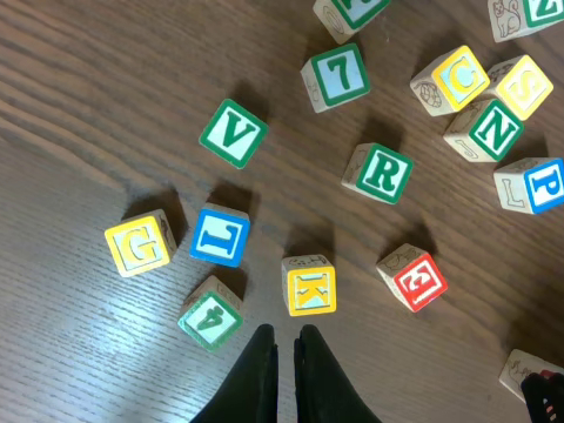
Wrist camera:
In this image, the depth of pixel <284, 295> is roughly 261 millimeters.
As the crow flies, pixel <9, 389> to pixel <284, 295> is 194 millimeters.
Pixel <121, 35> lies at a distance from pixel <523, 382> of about 351 millimeters.
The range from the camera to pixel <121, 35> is 233 millimeters.
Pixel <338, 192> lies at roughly 263 millimeters from the camera.
